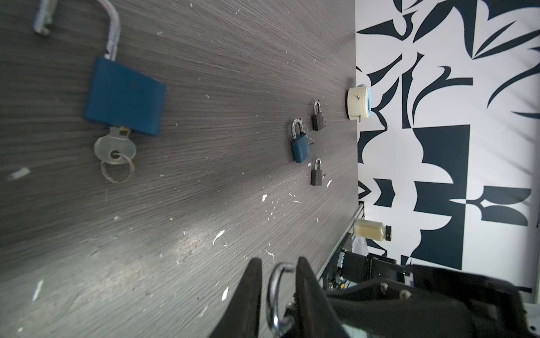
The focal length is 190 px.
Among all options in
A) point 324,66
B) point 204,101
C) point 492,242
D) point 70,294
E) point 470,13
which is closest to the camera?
point 70,294

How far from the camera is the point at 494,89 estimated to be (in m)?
0.502

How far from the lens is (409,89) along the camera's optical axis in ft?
1.988

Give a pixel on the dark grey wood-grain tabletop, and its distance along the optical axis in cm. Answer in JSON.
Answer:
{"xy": [205, 205], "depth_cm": 17.7}

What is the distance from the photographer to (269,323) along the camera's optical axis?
0.202 ft

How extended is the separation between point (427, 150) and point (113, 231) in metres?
0.760

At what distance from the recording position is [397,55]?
610 millimetres

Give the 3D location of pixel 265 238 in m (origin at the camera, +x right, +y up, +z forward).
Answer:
(-0.015, -0.096, 0.251)

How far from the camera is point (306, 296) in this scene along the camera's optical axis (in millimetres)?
71

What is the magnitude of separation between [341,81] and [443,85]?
0.326 meters

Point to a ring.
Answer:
[132, 168]

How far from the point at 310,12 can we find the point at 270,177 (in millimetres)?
298

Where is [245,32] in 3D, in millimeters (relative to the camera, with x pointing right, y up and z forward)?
(-36, 137, 215)

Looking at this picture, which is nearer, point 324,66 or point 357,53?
point 324,66

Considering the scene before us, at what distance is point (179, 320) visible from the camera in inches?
6.28

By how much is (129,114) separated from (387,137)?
724 mm

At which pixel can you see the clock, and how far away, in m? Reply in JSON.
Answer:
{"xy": [358, 103], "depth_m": 0.512}

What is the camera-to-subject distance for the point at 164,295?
15.0 centimetres

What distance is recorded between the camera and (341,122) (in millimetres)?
503

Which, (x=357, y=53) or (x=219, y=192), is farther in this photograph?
(x=357, y=53)
